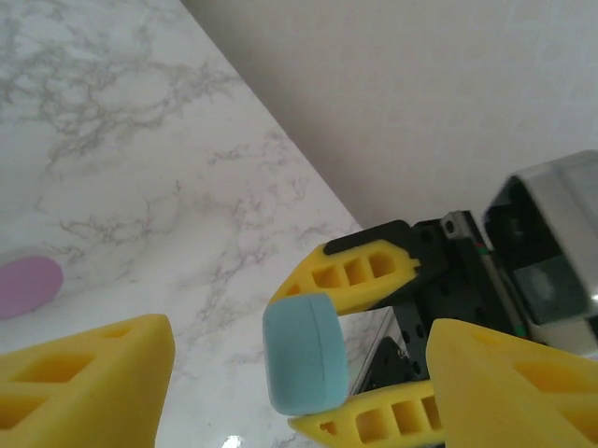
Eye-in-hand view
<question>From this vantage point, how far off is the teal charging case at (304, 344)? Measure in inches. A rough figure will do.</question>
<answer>5 in.</answer>
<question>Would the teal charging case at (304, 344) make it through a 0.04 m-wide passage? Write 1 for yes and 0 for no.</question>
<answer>1</answer>
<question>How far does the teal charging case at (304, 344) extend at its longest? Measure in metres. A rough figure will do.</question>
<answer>0.04 m.</answer>
